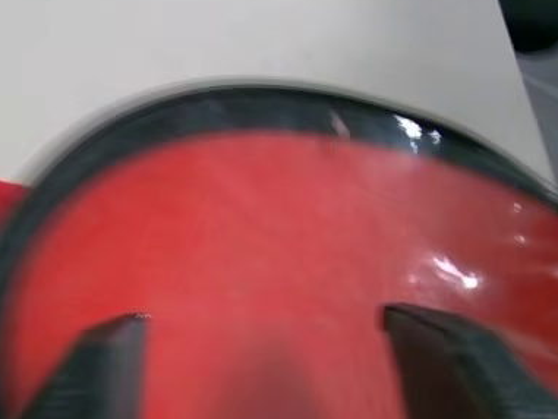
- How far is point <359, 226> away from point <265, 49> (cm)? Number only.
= 10.2
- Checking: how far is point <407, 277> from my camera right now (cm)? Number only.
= 16.8
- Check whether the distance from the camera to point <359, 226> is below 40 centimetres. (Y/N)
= Y
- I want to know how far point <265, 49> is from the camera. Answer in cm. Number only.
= 24.3
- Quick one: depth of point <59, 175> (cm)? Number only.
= 15.8
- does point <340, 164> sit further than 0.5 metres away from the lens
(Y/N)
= N
